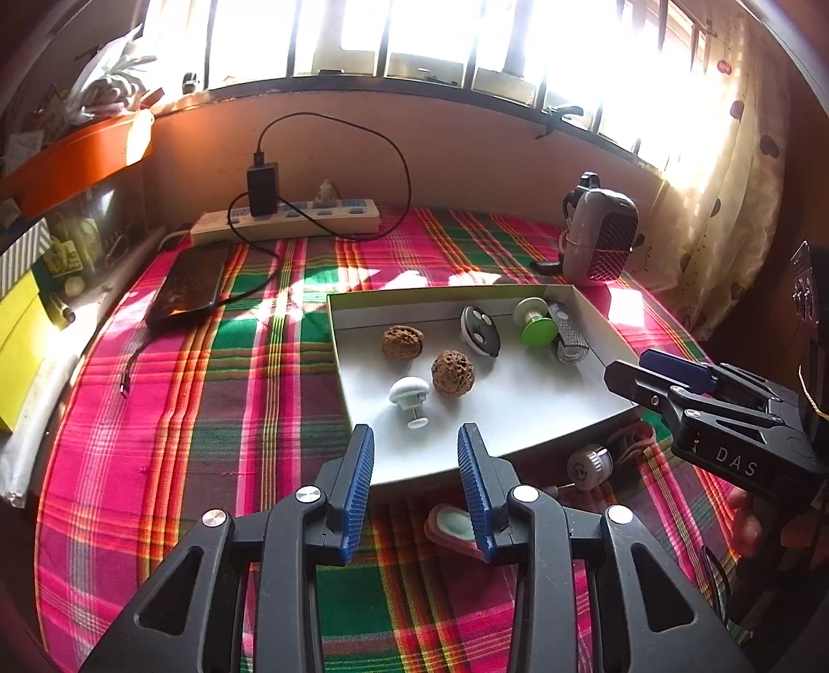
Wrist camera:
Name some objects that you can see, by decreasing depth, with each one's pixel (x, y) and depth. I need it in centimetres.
white power strip: [348, 216]; 37.0 cm
black power adapter: [262, 180]; 32.3 cm
green and white knob: [531, 315]; 26.1 cm
black smartphone: [189, 293]; 24.3 cm
black and white oval device: [478, 330]; 24.2 cm
white shallow box: [522, 398]; 22.3 cm
brown walnut: [400, 342]; 21.7 cm
brown walnut: [453, 374]; 19.8 cm
white mushroom-shaped knob: [409, 393]; 18.7 cm
pink and white plastic object: [446, 525]; 13.2 cm

